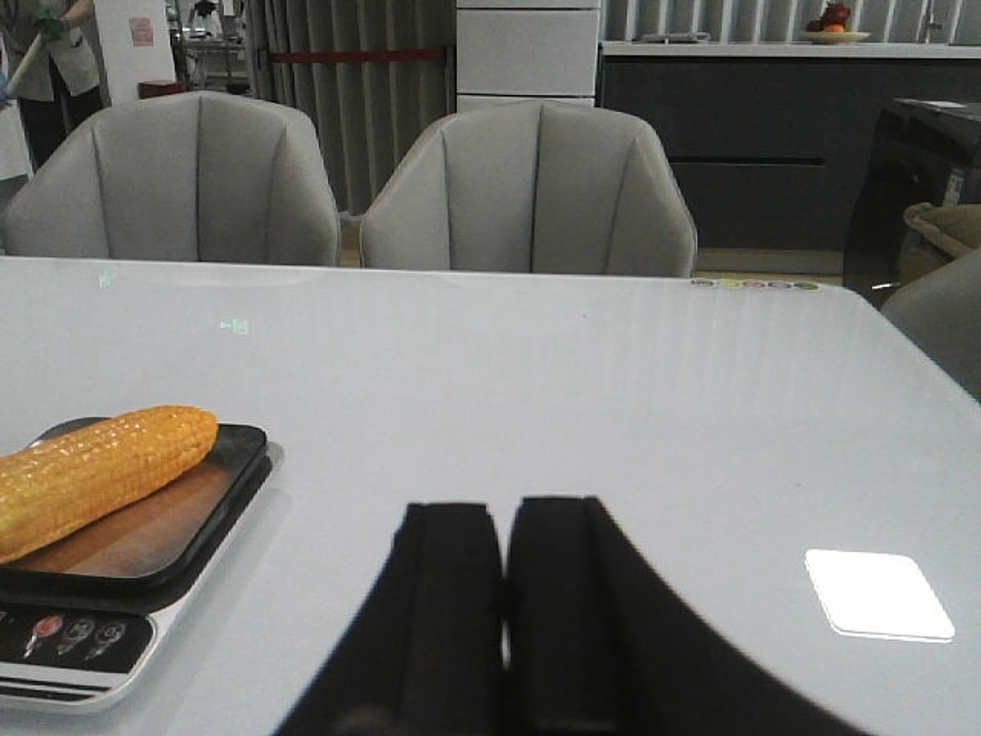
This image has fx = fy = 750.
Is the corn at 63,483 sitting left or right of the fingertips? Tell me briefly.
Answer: From what I can see, left.
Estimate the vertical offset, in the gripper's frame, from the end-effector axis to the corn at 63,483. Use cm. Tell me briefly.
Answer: It's 11.2 cm down.
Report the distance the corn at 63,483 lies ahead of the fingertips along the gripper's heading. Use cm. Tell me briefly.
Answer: Close to 21.2 cm.
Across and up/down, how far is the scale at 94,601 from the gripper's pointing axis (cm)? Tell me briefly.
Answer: Move the gripper 18.0 cm left and 15.5 cm down.
